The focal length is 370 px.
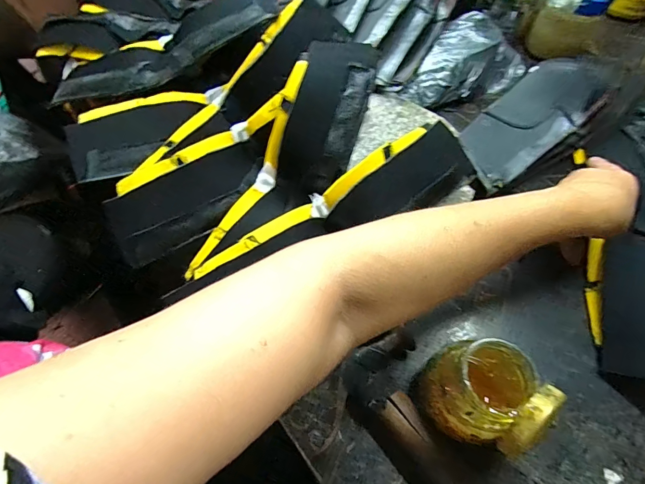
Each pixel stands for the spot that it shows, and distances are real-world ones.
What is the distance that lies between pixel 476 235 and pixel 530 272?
171 mm

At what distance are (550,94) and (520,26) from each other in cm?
18.3

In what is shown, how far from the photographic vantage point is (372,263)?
0.221 meters

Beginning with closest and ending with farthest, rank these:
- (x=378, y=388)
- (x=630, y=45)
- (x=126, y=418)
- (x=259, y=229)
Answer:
(x=126, y=418) → (x=378, y=388) → (x=259, y=229) → (x=630, y=45)

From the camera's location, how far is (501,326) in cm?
35.4

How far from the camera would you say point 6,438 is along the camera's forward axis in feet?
0.337

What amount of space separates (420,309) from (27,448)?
0.706 ft

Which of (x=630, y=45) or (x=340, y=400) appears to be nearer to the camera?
(x=340, y=400)

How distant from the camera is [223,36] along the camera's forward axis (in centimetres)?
40.3

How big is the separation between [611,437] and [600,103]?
33.8 cm

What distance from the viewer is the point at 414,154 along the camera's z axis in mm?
361

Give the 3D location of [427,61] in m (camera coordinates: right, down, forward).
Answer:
(0.135, -0.232, 0.480)

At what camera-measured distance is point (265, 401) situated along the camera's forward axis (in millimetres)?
165

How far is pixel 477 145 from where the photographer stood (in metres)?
0.420

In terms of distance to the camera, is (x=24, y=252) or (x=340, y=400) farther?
(x=24, y=252)

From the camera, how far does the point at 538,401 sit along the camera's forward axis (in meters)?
0.234

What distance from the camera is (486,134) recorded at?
0.427m

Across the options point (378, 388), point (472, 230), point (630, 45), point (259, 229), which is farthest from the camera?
point (630, 45)

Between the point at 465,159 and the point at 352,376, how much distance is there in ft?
0.788

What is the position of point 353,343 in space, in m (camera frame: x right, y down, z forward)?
(0.020, 0.066, 0.240)

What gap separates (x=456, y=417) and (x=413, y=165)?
222mm

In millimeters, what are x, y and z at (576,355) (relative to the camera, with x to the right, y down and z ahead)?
(227, 101, 337)
